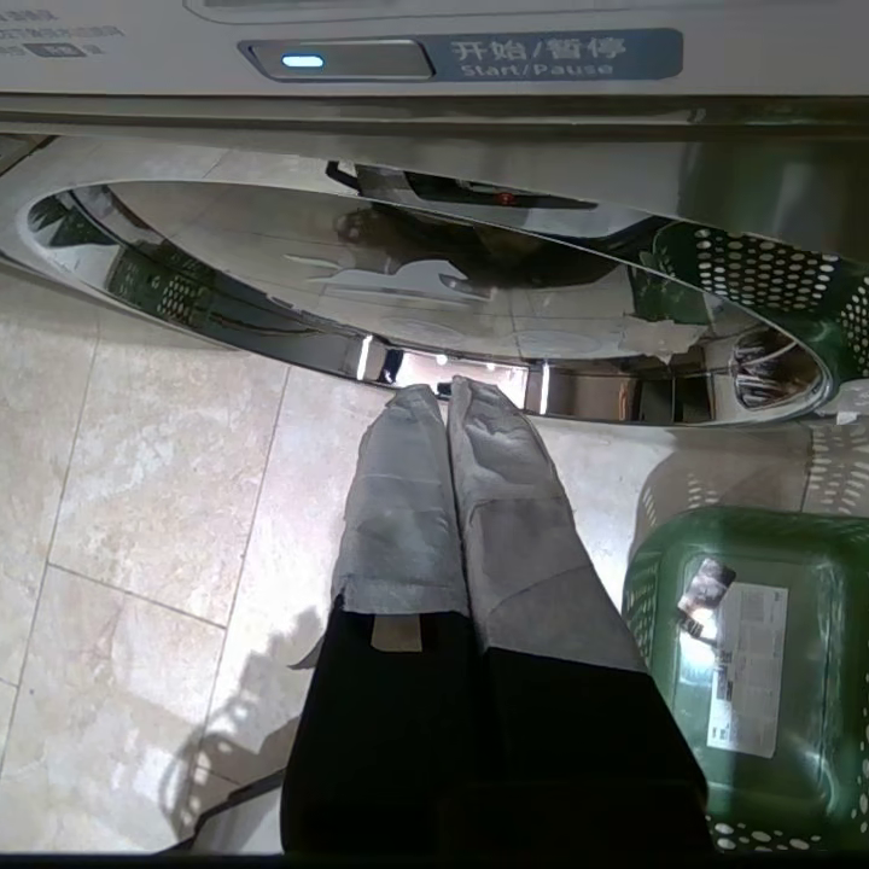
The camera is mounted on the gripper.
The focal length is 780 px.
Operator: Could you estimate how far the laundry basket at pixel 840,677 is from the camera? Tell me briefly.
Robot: Around 84 cm.
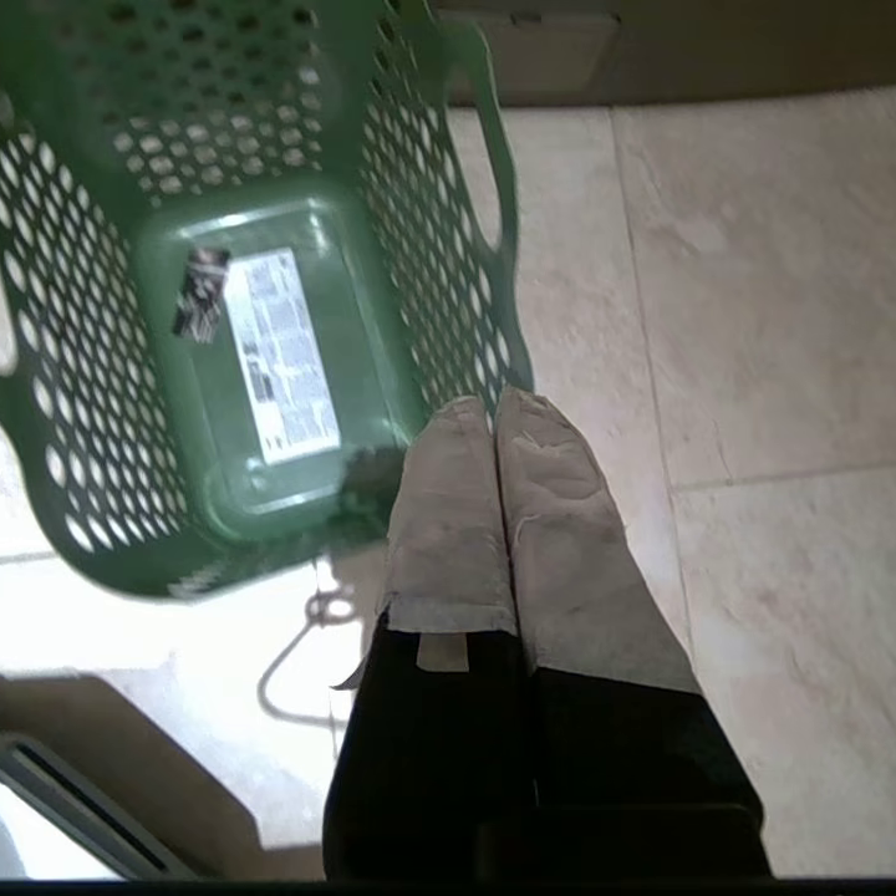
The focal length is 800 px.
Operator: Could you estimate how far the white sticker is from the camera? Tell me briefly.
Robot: Around 75 cm.
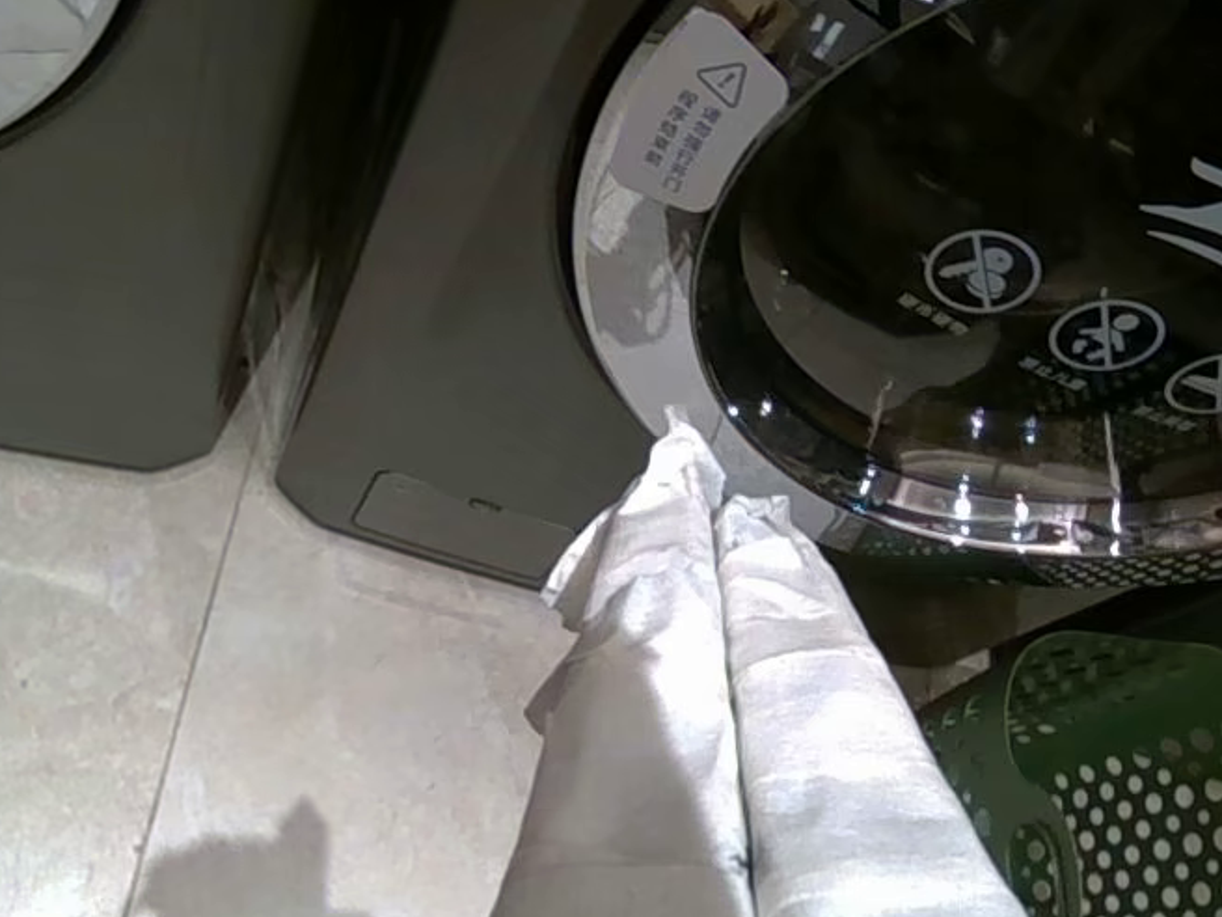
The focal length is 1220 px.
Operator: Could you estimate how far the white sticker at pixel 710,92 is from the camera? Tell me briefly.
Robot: Around 52 cm.
